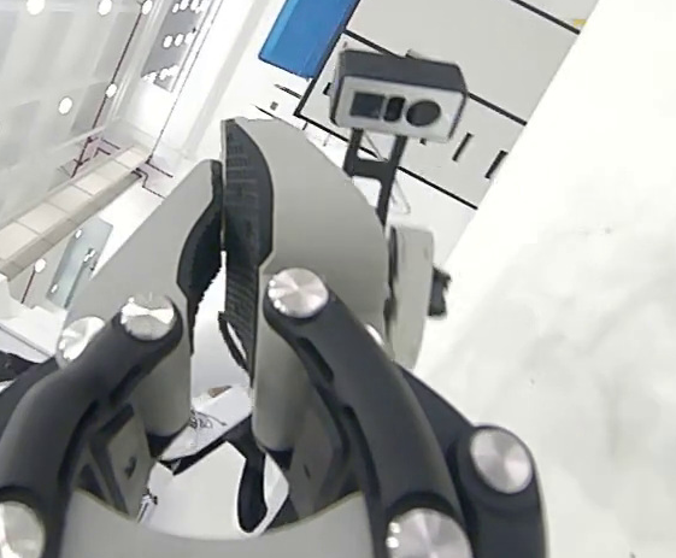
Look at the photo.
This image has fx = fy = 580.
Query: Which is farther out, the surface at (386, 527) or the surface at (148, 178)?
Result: That's the surface at (148, 178).
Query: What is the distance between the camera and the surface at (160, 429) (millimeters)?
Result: The camera is 94 millimetres from the surface at (160, 429).
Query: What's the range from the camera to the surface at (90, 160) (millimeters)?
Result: 6498 millimetres, roughly.
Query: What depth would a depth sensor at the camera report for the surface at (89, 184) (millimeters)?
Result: Looks like 6347 millimetres.
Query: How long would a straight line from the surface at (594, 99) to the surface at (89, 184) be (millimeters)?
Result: Close to 6646 millimetres.
